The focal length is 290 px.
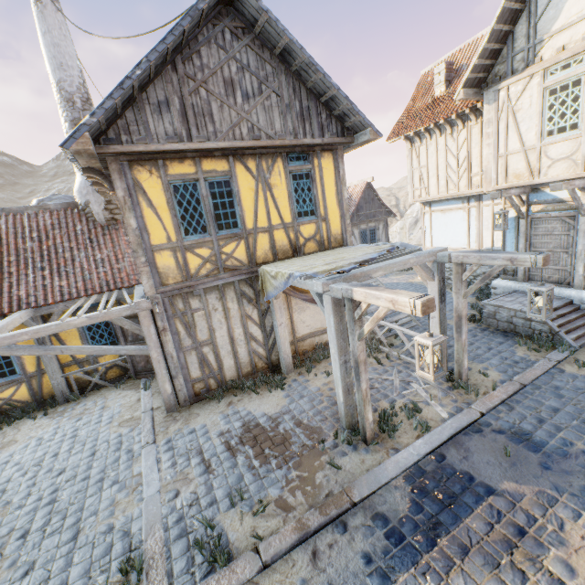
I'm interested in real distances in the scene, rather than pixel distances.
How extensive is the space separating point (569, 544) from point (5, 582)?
7246mm

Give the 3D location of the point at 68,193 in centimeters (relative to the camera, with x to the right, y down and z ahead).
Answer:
(-5687, -2513, 7412)

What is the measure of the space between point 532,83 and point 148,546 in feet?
43.4

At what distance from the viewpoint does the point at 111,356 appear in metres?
9.17

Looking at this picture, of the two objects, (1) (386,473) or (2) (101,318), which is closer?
(1) (386,473)

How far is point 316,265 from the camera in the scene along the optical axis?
6098mm

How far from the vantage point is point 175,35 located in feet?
17.6

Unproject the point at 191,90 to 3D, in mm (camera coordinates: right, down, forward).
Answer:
(-2119, -4248, 6137)

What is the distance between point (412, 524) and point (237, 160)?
7.61 m

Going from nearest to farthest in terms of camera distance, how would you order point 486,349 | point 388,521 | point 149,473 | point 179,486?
point 388,521 < point 179,486 < point 149,473 < point 486,349

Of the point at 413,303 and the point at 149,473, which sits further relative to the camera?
the point at 149,473

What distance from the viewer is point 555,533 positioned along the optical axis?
3.54 metres

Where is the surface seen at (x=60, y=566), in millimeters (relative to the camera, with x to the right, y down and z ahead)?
(-3234, 3821, 4082)

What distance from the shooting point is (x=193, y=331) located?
7176 millimetres

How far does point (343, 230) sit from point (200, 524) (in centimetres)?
745

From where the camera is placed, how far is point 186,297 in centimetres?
698

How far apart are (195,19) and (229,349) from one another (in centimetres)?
705

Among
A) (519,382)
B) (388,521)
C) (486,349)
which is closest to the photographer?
(388,521)

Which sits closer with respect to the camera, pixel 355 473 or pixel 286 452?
pixel 355 473

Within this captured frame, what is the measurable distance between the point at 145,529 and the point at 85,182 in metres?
9.78

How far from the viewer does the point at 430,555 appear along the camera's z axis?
3527 millimetres

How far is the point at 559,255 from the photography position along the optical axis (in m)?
8.45

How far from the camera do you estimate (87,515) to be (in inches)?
189
